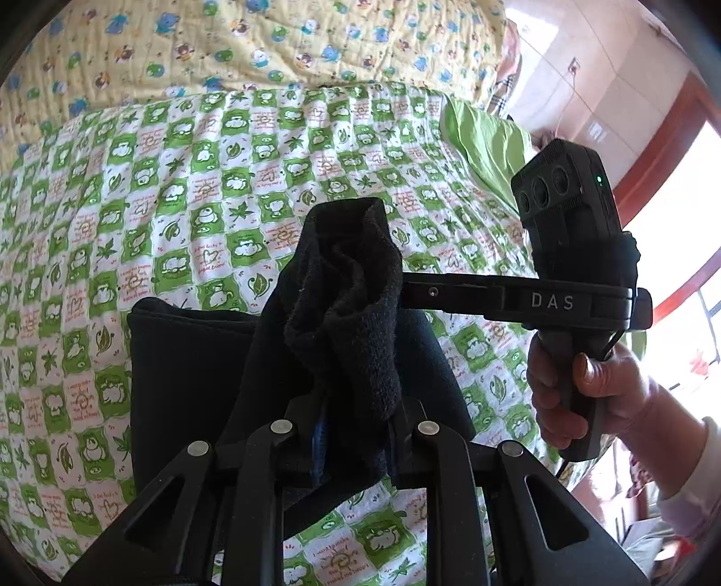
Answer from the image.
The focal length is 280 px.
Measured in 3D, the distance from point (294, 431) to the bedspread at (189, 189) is 30.1 centimetres.
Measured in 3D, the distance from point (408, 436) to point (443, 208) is 34.0 centimetres.
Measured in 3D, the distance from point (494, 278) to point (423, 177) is 31.9 centimetres.
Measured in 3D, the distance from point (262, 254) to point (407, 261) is 15.1 centimetres.
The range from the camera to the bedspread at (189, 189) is 25.8 centimetres.
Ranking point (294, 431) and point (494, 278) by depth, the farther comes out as point (494, 278).
